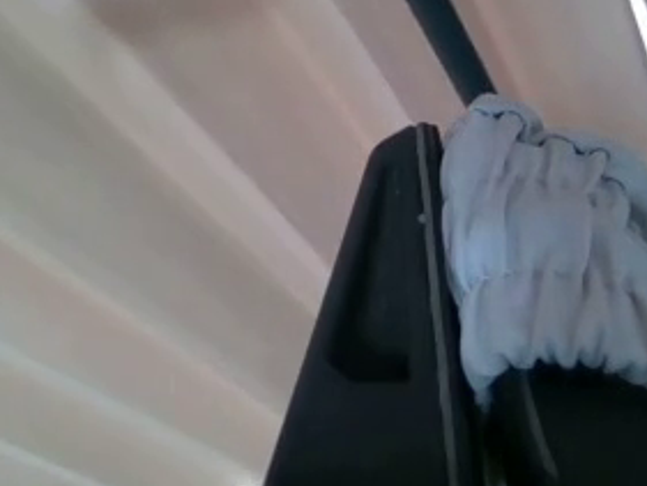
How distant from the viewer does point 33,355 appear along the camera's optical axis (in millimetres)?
943

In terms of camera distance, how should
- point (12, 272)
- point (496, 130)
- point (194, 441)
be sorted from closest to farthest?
point (496, 130) < point (12, 272) < point (194, 441)

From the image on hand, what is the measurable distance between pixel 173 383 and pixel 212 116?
0.46 meters

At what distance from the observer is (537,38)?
2.218 ft

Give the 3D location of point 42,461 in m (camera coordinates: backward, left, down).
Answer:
(-1.109, 0.391, 0.305)

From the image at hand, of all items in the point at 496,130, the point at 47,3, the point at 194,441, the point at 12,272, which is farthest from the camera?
the point at 194,441

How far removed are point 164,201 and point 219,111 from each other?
143mm

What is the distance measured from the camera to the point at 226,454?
1.18m

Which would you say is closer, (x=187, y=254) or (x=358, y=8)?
(x=358, y=8)

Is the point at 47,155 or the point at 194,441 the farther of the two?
the point at 194,441

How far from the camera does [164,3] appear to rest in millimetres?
615

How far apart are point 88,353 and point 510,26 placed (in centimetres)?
63.2

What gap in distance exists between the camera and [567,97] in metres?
0.73

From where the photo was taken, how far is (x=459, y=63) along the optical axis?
1.231 ft

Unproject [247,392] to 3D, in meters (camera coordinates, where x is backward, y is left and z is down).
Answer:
(-1.069, 0.103, 0.206)

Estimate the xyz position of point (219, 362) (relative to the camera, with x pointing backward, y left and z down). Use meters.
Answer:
(-1.009, 0.133, 0.155)

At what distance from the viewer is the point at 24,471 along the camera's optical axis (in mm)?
1119

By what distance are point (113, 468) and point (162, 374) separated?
24.2 centimetres

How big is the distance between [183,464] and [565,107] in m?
0.79

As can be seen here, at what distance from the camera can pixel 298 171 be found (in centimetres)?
77.1

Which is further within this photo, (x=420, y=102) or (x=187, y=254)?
(x=187, y=254)

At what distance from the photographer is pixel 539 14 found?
2.139 ft

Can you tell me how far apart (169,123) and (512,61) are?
1.092ft
